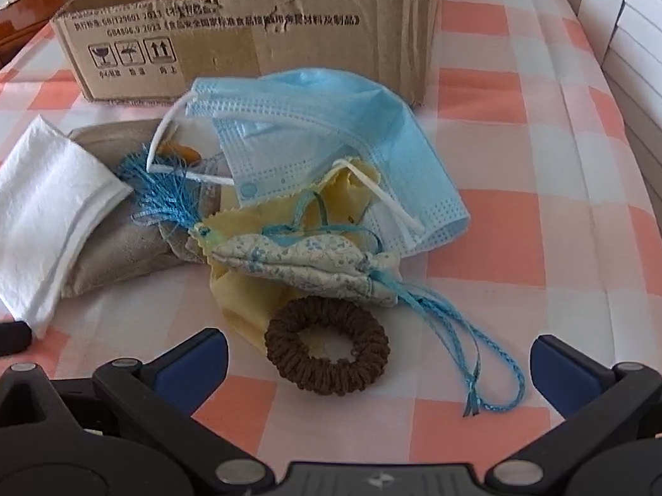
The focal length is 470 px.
Question: Starting at the blue tassel at [167, 197] in the picture, which direction, right or left, leads horizontally to the brown scrunchie at [324, 377]?
Answer: right

Question: If the blue tassel at [167, 197] were packed so it is in the same image column as the brown scrunchie at [324, 377], would that mean pushing it left?
Answer: no

